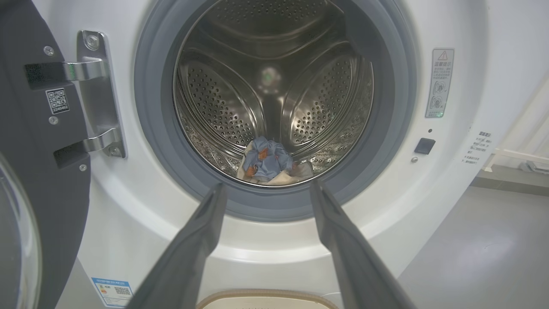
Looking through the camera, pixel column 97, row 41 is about 19 cm away.
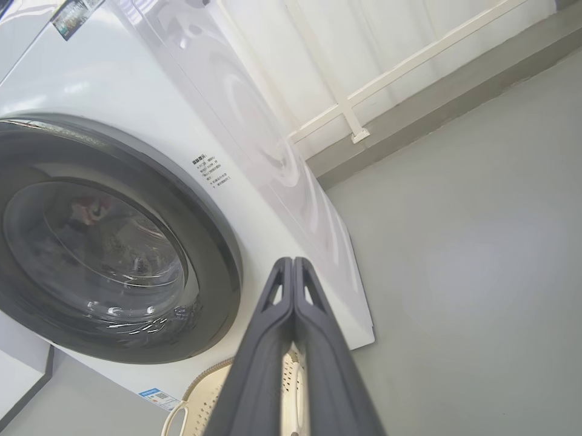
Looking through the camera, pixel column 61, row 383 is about 130 cm away.
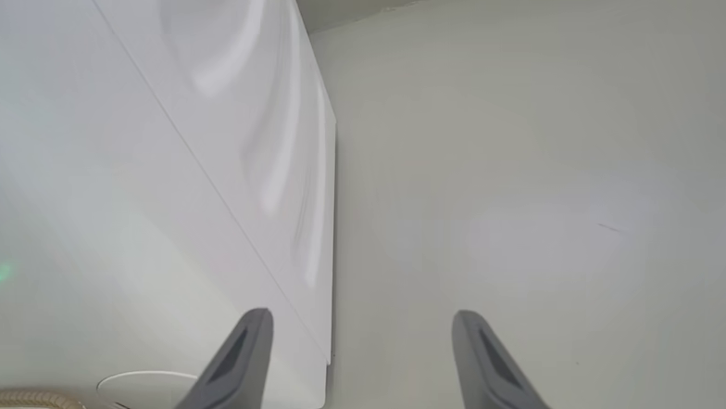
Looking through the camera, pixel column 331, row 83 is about 72 cm away.
